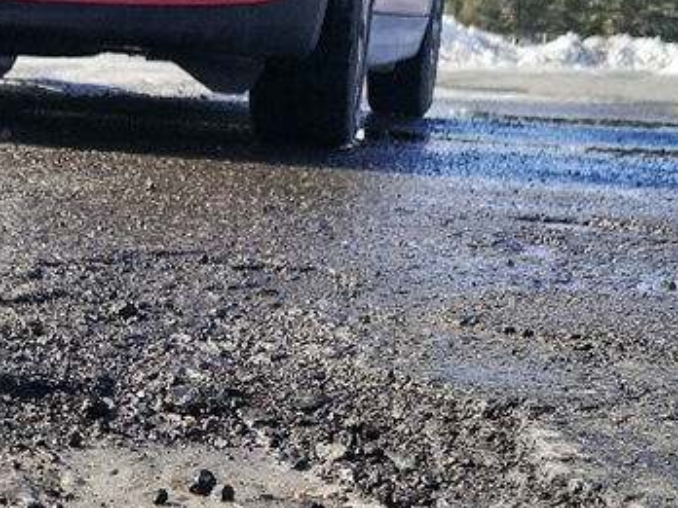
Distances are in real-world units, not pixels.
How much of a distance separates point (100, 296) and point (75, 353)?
27cm

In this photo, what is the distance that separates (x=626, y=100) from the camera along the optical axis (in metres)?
8.47

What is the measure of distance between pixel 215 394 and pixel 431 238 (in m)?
1.04

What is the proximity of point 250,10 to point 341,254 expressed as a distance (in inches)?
41.5

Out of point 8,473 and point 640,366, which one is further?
point 640,366

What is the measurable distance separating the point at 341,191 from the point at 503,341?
1235mm

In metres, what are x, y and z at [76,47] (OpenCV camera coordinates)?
(-0.54, -0.43, 3.30)

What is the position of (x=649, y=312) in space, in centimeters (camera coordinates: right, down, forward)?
(38, 7, 206)

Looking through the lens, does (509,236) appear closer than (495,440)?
No

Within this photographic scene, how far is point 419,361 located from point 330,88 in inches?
80.1

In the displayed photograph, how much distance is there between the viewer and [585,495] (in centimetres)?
127

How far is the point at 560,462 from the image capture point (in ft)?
4.43

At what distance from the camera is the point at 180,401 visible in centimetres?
147

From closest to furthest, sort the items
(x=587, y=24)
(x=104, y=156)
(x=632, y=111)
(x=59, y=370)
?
(x=59, y=370) < (x=104, y=156) < (x=632, y=111) < (x=587, y=24)

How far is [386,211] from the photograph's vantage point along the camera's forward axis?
278cm

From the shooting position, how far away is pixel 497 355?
5.70 feet

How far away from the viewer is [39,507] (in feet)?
3.85

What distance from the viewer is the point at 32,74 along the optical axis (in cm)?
679

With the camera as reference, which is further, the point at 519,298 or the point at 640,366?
the point at 519,298

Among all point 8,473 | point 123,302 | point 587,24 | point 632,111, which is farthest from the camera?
point 587,24

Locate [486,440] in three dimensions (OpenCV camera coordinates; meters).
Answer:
(0.12, 0.16, 1.41)

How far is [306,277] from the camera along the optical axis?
6.86 ft

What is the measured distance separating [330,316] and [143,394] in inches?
16.3
